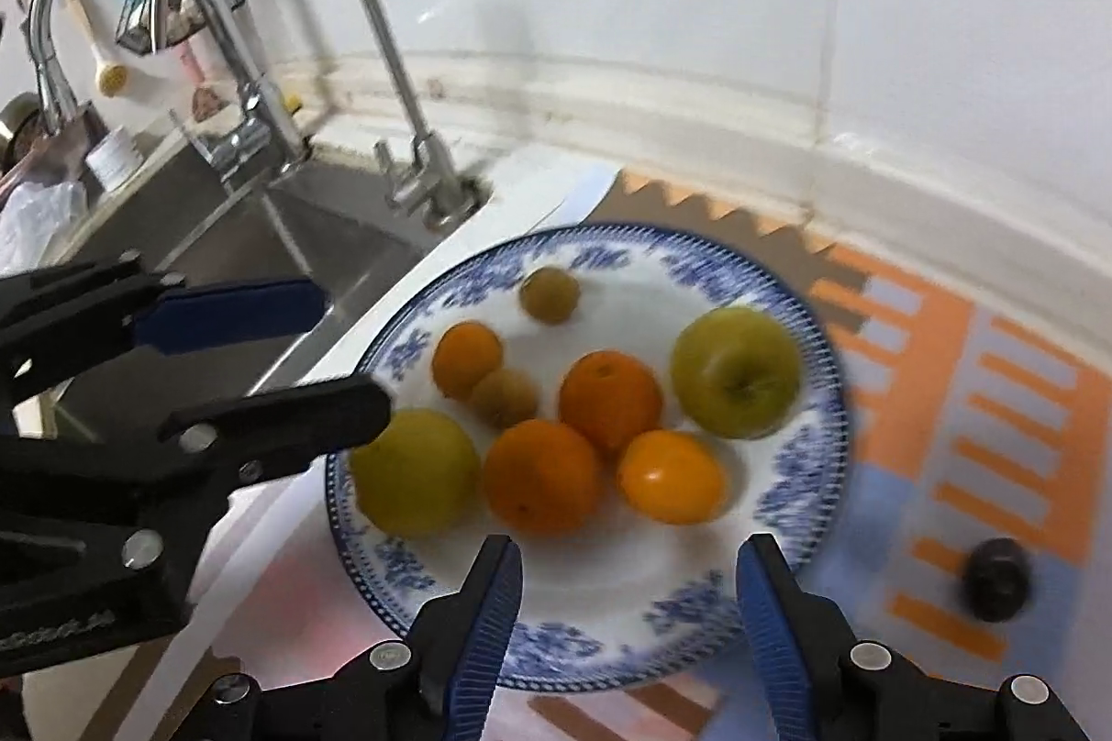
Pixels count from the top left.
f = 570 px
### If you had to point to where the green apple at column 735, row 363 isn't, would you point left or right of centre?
left

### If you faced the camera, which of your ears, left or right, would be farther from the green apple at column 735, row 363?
right

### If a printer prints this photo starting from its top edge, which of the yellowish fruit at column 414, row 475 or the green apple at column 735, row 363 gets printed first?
the green apple

